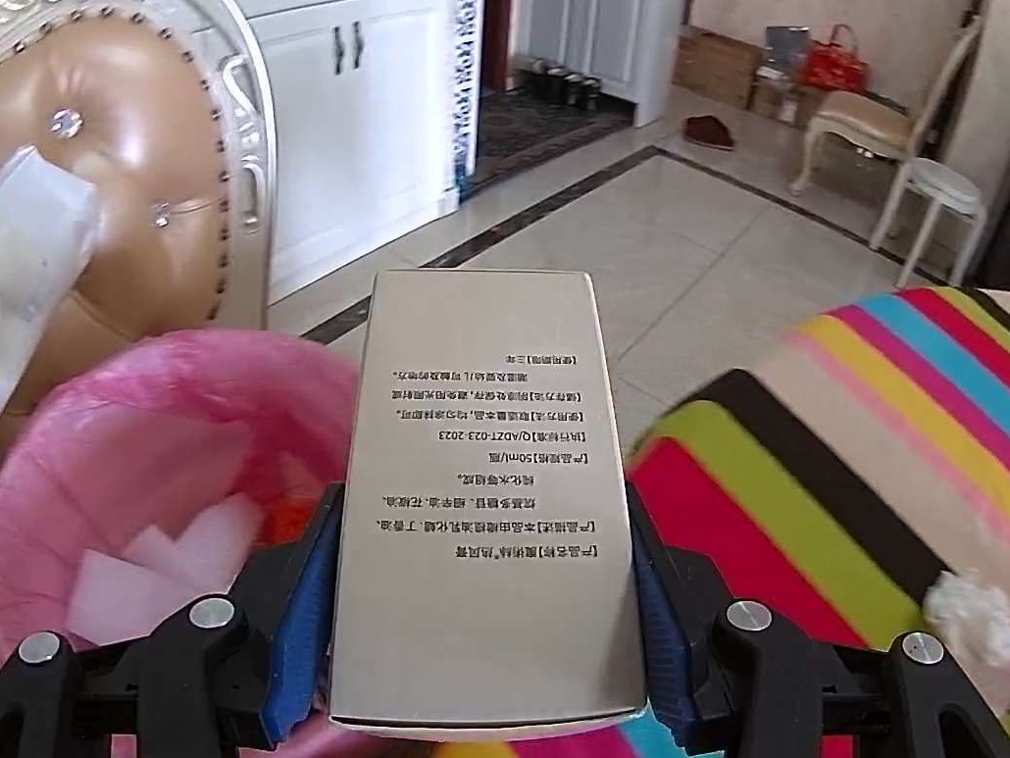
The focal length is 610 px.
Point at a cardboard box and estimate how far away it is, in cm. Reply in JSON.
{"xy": [484, 590], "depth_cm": 9.3}
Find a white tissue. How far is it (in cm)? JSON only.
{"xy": [26, 235], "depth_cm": 13.9}
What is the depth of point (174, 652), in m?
0.07
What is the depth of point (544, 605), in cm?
9.2
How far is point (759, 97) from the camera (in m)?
3.29
